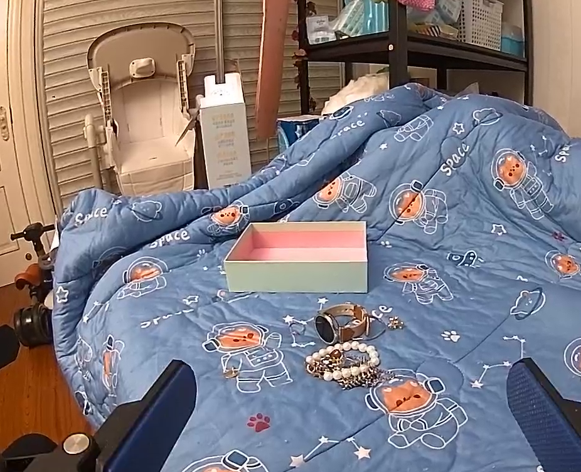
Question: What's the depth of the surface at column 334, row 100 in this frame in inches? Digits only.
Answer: 43.1

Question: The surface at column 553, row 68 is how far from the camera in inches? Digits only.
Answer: 45.8

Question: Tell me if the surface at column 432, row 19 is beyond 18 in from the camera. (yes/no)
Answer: yes

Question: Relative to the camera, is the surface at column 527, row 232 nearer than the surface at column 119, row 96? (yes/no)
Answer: yes

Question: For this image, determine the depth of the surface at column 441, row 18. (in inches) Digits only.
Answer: 40.5

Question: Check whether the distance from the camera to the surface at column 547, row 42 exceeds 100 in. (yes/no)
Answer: no

